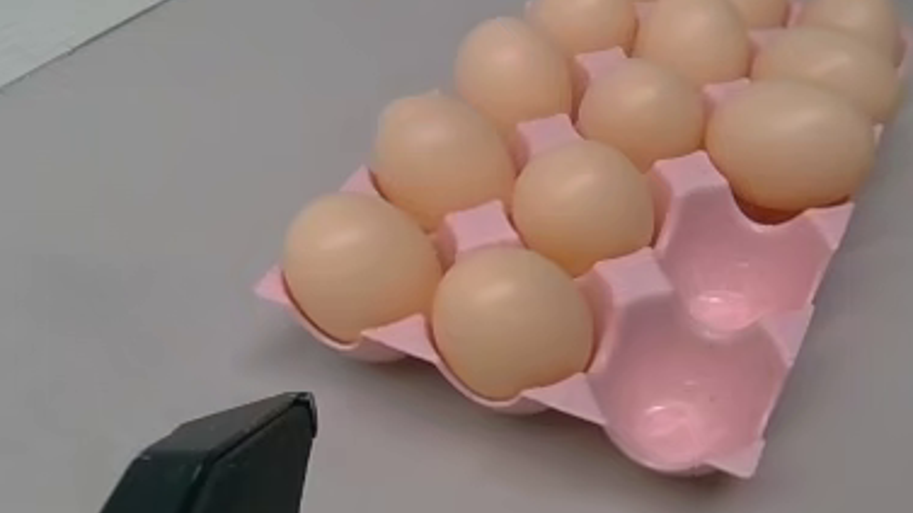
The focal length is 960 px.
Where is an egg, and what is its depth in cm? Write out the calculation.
Pixel: (359, 262)
Edge pixels: (289, 289), (425, 232)
Size in pixels = √((425 − 289)² + (289 − 232)²) = 147 px
True size ≈ 3.7 cm
Depth = focal length × true size / size in pixels = 960 × 3.7 / 147 = 24.2 cm
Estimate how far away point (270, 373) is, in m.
0.253
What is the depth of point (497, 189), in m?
0.264
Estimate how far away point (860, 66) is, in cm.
28.9
